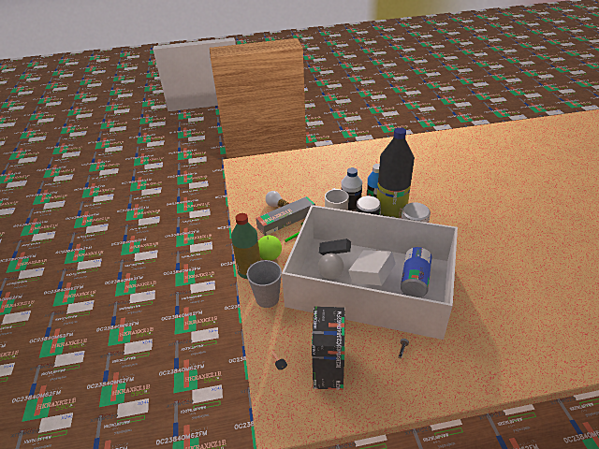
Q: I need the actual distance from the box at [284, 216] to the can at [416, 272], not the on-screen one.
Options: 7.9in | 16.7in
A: 16.7in
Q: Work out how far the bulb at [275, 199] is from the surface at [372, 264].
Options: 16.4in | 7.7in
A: 16.4in
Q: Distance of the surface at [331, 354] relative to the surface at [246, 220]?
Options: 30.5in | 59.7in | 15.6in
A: 15.6in
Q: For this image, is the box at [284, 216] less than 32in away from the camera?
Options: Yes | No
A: No
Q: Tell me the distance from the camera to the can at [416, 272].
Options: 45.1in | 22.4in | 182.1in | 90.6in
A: 45.1in
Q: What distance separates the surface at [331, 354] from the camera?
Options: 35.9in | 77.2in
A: 35.9in
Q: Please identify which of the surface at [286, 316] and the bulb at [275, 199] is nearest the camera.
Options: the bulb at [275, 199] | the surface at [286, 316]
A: the surface at [286, 316]
